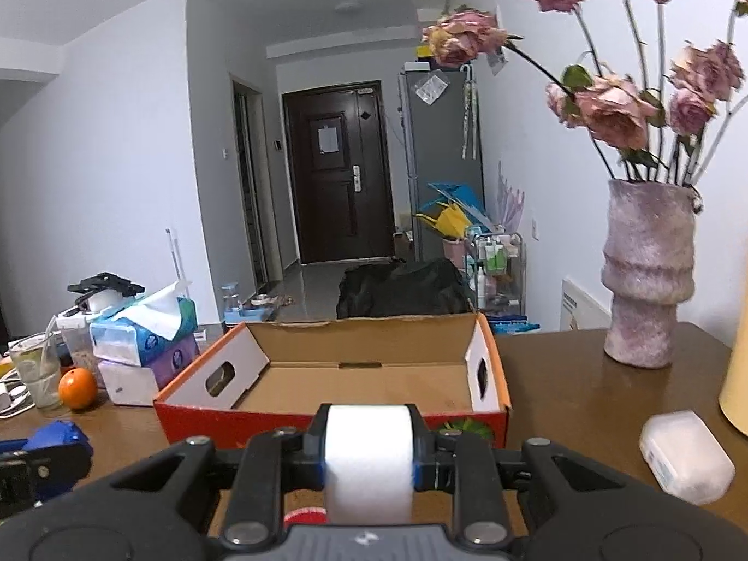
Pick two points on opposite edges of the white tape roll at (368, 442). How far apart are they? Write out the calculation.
True size ≈ 2.3 cm
Edges: (325, 465), (413, 465)
Size in pixels = 413 - 325 = 88 px
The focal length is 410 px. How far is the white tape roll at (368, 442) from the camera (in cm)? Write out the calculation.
Depth = focal length · true size / size in pixels = 410 · 2.3 / 88 = 10.7 cm
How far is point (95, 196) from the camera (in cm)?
260.4
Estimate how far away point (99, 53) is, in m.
2.214
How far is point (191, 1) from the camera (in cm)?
217.3
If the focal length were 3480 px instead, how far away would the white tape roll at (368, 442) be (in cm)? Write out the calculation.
Depth = focal length · true size / size in pixels = 3480 · 2.3 / 88 = 91.0 cm
